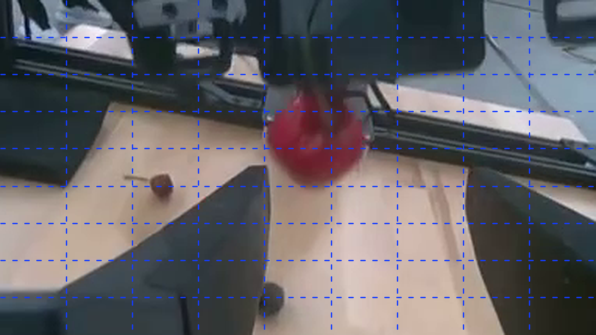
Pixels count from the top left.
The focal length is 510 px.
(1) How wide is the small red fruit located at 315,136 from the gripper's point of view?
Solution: 2.1 centimeters or so.
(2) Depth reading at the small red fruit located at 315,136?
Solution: The small red fruit located at 315,136 sits about 12.1 centimeters away.
